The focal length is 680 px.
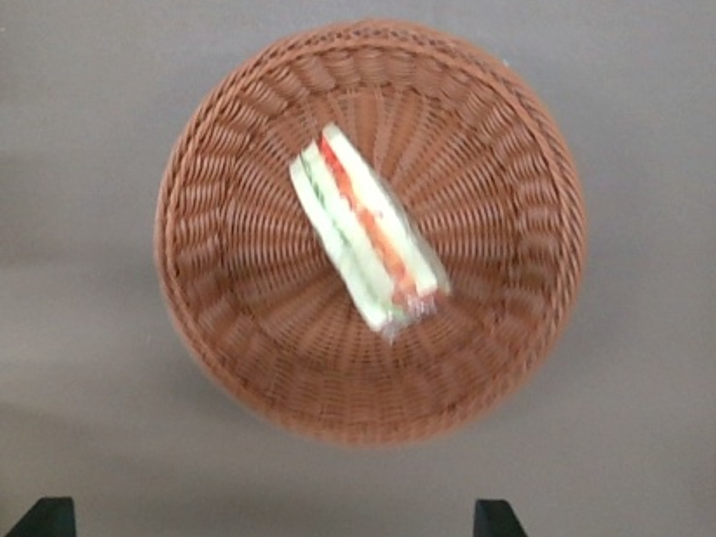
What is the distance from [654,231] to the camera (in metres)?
0.512

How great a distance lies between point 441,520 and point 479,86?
34.9 centimetres

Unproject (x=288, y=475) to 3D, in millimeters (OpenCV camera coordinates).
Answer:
(-58, 172, 556)

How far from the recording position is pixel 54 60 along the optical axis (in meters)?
0.490

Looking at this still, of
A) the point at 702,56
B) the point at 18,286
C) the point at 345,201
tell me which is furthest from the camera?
the point at 18,286

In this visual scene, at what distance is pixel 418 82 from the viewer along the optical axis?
46.8 cm

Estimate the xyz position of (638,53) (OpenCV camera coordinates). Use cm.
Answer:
(19.7, -15.1, 48.7)

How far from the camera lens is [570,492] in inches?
21.86

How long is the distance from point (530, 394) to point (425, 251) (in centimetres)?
18.5

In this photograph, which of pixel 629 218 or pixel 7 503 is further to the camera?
pixel 7 503

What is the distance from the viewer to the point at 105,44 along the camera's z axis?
19.20 inches

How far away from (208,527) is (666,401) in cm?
39.0

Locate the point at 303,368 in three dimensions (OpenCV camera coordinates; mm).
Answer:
(-42, 77, 516)

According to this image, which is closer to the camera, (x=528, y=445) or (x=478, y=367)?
(x=478, y=367)

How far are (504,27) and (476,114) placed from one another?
2.71 inches

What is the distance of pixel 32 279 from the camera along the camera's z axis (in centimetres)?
52.4

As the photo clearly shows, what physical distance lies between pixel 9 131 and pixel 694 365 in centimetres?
55.5

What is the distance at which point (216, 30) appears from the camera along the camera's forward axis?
0.485 meters

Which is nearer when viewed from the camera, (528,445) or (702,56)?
(702,56)

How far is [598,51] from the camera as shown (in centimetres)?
48.7

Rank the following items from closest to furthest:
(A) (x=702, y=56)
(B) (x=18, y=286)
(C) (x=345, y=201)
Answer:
(C) (x=345, y=201), (A) (x=702, y=56), (B) (x=18, y=286)

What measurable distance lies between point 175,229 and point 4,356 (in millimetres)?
204

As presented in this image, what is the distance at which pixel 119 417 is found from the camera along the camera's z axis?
54.6 cm
